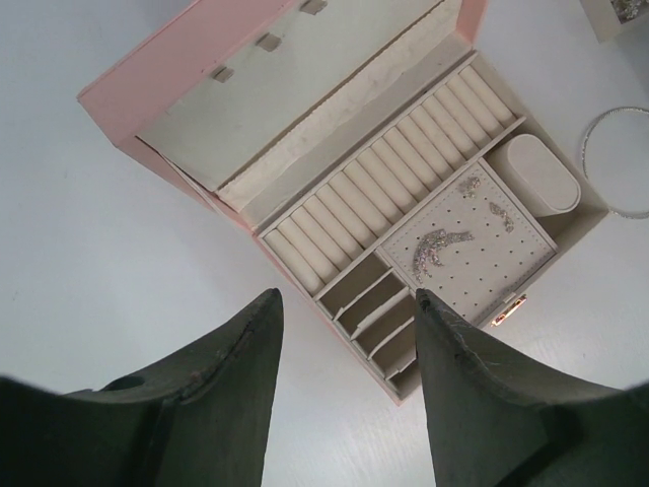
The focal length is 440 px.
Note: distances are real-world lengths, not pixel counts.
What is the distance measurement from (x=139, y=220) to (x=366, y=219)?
0.698ft

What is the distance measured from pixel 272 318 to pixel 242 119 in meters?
0.145

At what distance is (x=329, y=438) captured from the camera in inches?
15.90

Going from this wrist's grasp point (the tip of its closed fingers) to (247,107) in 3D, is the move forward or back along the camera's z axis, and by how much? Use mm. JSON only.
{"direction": "forward", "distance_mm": 80}

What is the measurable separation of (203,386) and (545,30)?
47.6 centimetres

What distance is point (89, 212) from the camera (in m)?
0.408

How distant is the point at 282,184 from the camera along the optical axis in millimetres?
331

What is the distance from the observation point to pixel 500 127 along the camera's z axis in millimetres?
342

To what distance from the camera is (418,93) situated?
33.5 cm

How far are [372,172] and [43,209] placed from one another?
30.0 cm

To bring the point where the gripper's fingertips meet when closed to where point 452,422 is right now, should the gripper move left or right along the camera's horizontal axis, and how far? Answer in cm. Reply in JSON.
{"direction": "right", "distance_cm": 1.9}

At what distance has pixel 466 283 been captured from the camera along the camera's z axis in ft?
1.094

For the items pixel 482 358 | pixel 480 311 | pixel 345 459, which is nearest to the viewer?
pixel 482 358

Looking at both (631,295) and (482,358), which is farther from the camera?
(631,295)

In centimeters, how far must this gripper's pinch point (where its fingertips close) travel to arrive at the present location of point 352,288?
18.9

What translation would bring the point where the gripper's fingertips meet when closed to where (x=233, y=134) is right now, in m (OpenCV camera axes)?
(-0.057, -0.078, 0.093)

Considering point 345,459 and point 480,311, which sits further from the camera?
point 345,459

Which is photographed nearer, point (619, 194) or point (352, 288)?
point (352, 288)

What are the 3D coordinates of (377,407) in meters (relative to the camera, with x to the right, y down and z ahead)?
(0.050, 0.154, 0.405)

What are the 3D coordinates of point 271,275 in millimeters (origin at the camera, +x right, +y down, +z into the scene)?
(-49, 30, 407)

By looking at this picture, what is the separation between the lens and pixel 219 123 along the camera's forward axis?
221 millimetres

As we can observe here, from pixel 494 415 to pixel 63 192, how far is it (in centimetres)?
43.9

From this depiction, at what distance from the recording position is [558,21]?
41.4 centimetres

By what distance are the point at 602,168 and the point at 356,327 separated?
0.295 m

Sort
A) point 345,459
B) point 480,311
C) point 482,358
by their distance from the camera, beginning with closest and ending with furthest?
point 482,358 → point 480,311 → point 345,459

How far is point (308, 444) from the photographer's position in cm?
40.4

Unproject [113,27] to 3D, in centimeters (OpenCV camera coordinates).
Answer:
(-19.4, -19.9, 41.2)
